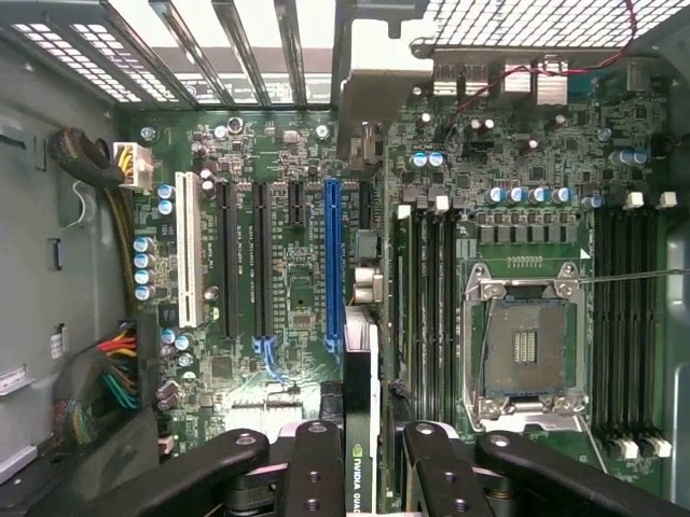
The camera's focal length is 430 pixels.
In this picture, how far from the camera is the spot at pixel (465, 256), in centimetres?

25.3 cm, roughly.

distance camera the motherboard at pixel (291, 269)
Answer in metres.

Somewhere near 0.249 m.

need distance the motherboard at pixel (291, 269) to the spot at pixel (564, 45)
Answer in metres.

0.186 m or so.

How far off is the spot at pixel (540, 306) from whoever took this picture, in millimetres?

255 mm, roughly.

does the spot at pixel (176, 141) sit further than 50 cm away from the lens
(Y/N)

N.

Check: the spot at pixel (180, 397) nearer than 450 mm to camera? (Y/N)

Y.

